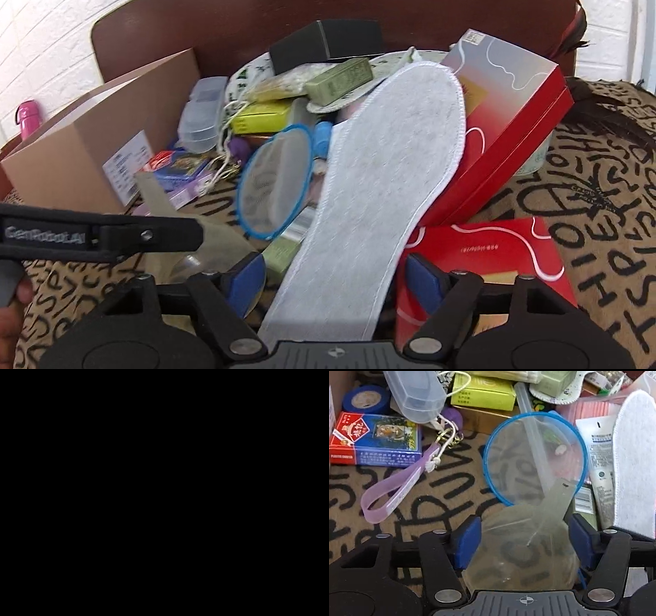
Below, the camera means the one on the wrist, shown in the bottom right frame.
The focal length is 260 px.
> The yellow-green box at 484,391 length? Roughly is fine. Don't use digits.
Six centimetres
> From this vantage point, how far off is the yellow-green box at 484,391? Roughly is fine. Don't use digits.
Twenty-six centimetres
